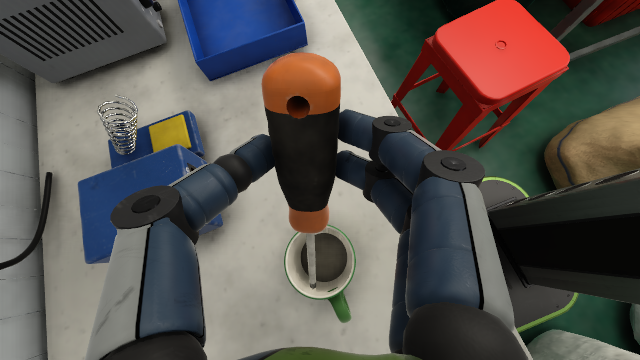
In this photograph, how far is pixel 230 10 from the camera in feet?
1.619

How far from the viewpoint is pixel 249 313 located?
13.43 inches

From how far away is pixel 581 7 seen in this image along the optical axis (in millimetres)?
722

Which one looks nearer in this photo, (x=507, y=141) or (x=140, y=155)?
(x=140, y=155)

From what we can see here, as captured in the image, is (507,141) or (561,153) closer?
(561,153)

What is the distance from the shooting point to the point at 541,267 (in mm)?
681

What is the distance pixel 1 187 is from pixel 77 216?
0.114 m

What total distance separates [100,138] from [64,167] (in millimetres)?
77

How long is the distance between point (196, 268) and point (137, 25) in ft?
1.806

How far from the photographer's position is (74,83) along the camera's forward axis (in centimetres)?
47.6

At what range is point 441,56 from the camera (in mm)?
717

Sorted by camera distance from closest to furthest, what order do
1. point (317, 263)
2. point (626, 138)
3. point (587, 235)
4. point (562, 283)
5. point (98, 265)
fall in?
point (317, 263) → point (98, 265) → point (587, 235) → point (562, 283) → point (626, 138)

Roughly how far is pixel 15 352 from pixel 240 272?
0.315m

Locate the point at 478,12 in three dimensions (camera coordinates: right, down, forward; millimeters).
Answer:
(479, -507, 722)

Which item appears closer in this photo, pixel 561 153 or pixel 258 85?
pixel 258 85

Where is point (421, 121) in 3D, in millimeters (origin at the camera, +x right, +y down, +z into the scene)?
(520, -300, 1223)

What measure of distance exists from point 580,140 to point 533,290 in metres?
0.655

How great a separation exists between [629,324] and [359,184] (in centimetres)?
154.8

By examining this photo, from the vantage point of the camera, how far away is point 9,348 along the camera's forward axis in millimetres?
323

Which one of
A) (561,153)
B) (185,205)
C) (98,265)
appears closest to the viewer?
(185,205)

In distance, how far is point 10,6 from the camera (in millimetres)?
345

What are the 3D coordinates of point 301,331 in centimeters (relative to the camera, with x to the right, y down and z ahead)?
(-2.6, 21.0, 33.0)

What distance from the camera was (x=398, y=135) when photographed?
3.58 inches
